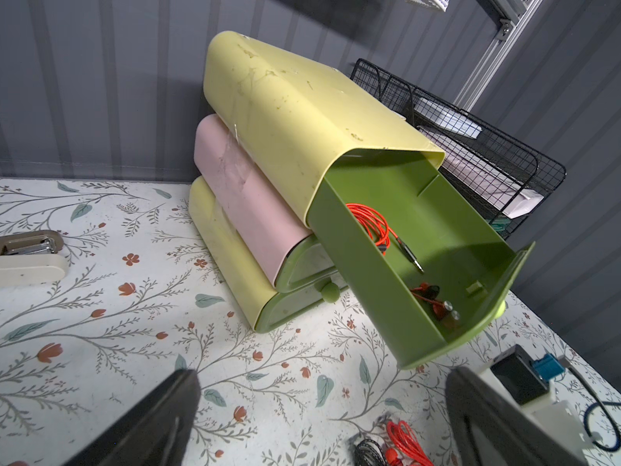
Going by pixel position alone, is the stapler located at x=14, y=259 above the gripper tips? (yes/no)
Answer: yes
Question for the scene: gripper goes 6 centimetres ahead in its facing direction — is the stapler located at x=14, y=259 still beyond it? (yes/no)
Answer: yes
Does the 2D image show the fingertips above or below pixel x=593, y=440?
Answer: above
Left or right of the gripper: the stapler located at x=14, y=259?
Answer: left
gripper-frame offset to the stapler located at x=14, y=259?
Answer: left by 27.2 centimetres; down by 3.7 centimetres; forward by 13.5 centimetres
